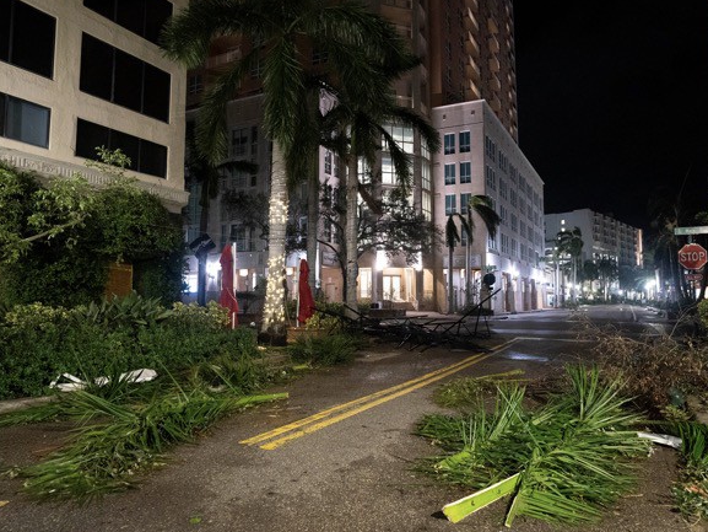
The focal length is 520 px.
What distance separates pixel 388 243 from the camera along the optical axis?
36.0m

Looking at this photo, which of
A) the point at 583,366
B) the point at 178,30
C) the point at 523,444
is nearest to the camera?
the point at 523,444

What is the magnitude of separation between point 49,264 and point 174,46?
7.56m

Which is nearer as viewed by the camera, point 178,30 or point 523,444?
point 523,444

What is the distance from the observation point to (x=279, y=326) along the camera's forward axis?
1393cm

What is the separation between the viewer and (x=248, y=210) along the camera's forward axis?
1503 inches

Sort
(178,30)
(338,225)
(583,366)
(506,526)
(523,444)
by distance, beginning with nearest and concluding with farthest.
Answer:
(506,526) < (523,444) < (583,366) < (178,30) < (338,225)

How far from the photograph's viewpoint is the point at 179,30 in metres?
14.0

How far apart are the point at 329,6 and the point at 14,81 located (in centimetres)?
1095

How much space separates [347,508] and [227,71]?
14243 millimetres

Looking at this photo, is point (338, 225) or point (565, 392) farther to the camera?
point (338, 225)

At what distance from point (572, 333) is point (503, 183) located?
48.1 m

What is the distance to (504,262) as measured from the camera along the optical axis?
61.9m

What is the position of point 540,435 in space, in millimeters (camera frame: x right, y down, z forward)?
(1664, 1505, 4593)

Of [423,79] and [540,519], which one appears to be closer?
[540,519]

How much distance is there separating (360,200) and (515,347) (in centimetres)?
2505

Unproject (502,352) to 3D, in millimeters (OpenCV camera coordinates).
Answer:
(4073, 2342, 14108)

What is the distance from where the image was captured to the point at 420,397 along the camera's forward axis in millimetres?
7861

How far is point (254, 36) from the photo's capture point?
15.0 metres

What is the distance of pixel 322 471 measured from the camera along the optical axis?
4.62 metres

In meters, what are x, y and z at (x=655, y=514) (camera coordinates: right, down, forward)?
(2.17, 1.78, 3.68)

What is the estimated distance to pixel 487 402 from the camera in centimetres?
729

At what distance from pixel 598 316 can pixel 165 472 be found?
44416 millimetres
